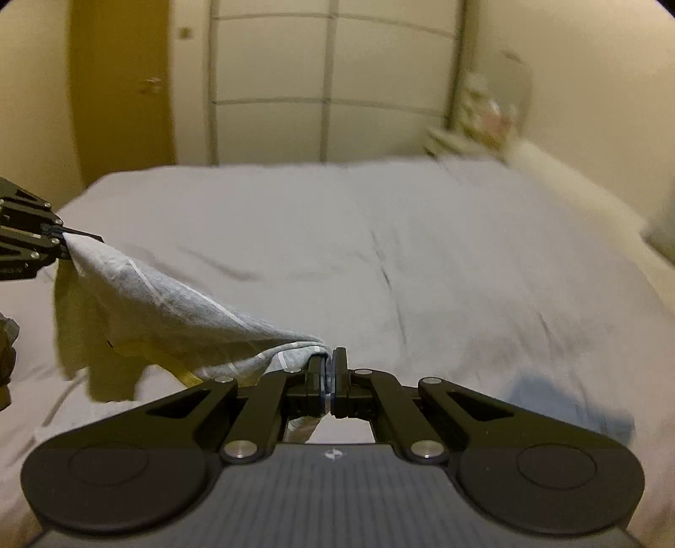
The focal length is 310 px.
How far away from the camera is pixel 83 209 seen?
0.81m

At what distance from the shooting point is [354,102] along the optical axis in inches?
77.46

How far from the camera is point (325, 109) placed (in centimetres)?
198.0

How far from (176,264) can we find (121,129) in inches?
83.45

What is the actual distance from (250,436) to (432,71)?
2.53 m

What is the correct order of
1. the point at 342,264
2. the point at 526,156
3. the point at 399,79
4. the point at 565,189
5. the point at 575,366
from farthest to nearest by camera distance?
the point at 399,79 > the point at 526,156 > the point at 565,189 > the point at 342,264 > the point at 575,366

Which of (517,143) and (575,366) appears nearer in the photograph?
(575,366)

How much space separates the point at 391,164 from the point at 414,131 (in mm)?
1296

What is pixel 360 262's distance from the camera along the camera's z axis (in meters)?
0.70

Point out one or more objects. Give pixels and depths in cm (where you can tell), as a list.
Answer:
- shirt (168,312)
- wardrobe (328,84): 186.8 cm
- door (122,84): 155.5 cm

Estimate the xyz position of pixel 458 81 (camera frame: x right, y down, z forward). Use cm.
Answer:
(88.1, -155.4, 185.7)

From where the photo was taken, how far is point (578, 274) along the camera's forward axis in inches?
23.61

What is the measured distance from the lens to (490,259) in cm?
63.9

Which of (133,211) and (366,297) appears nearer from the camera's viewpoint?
(366,297)

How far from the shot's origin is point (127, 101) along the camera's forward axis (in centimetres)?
165.1

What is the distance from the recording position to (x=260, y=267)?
2.158 ft

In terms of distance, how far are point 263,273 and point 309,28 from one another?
1977mm

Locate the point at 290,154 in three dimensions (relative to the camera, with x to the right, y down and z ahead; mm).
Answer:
(-372, -994, 2155)
